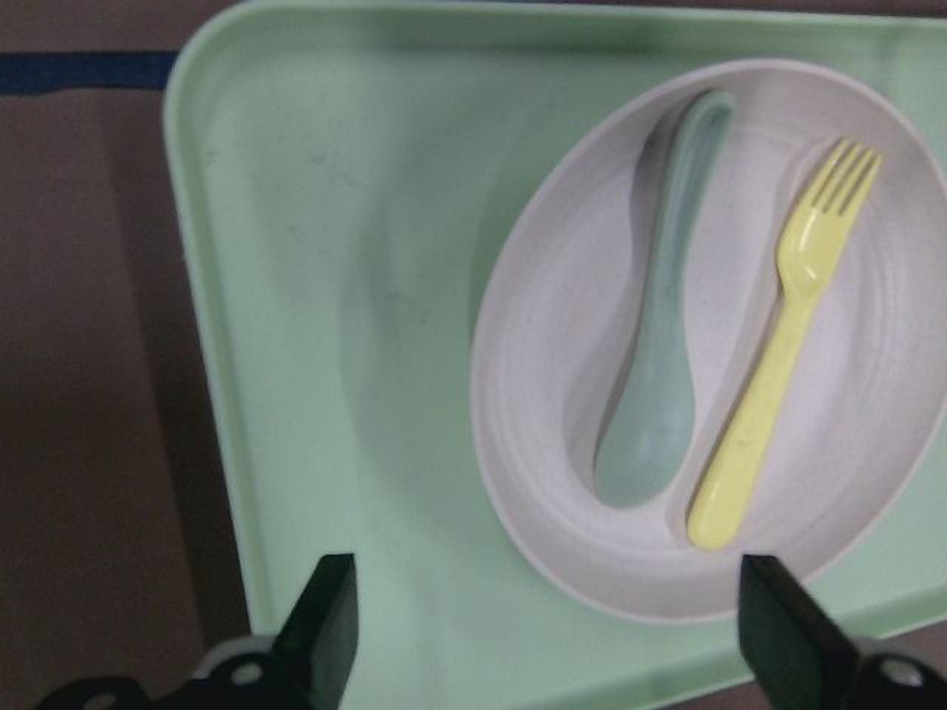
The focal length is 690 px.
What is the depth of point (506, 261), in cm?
20.8
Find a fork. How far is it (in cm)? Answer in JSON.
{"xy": [823, 215], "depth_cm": 24.6}
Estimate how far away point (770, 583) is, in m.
0.124
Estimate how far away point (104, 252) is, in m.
0.187
